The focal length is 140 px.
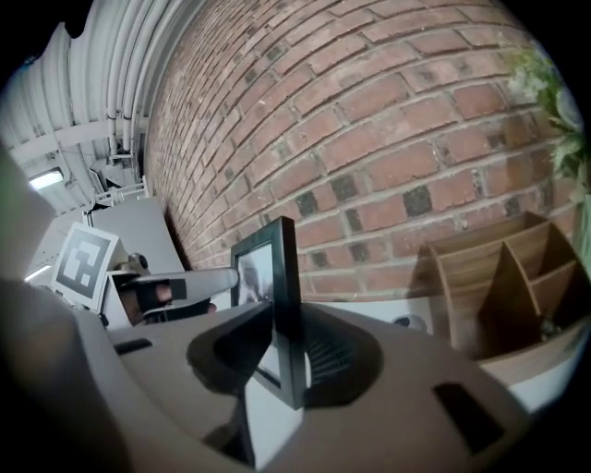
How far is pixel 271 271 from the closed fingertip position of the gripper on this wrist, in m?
0.027

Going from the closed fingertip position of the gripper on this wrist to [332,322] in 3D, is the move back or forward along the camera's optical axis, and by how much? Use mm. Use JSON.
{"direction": "back", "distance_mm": 33}

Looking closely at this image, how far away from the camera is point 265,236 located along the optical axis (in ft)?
0.410

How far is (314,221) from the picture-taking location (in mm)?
264

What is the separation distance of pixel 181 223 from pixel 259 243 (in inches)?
34.59

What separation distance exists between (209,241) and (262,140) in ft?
1.555

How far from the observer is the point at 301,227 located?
0.284m

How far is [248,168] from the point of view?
0.310 meters

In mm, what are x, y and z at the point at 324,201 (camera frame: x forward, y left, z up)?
(241, -63, 61)

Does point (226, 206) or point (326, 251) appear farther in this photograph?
point (226, 206)

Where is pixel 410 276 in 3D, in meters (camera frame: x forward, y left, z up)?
(0.191, -0.209, -0.070)

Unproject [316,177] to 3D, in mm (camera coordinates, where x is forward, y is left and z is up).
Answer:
(234, -48, 104)

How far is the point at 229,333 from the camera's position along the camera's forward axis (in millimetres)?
61

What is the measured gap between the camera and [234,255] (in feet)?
0.518

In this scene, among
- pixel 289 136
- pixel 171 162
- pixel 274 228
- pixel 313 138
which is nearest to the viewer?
pixel 274 228

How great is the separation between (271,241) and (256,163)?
250 millimetres

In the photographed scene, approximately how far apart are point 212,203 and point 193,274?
15.94 inches

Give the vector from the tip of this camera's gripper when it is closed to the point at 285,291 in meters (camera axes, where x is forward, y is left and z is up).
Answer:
(0.000, -0.004, 0.009)

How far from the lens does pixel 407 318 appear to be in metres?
0.164

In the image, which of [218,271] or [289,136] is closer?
[218,271]

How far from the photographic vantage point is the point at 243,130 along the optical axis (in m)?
0.280

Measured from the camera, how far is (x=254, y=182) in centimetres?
31.4

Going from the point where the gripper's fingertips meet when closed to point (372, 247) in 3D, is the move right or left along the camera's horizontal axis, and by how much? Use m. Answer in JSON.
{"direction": "right", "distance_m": 0.149}

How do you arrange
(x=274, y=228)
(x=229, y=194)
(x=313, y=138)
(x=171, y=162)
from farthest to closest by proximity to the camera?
(x=171, y=162) → (x=229, y=194) → (x=313, y=138) → (x=274, y=228)

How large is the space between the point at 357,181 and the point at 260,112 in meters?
0.253

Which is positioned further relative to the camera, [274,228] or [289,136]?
[289,136]

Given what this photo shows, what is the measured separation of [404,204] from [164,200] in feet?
4.467
